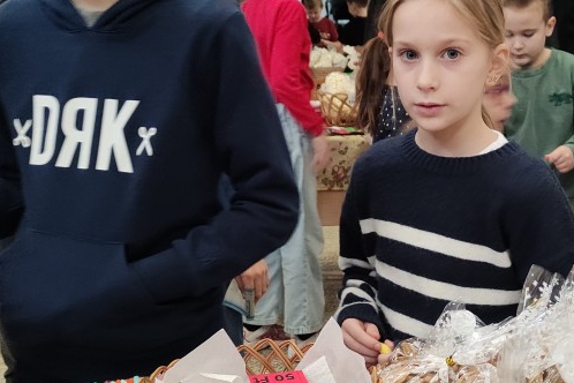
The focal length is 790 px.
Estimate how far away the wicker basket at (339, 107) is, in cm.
408.6
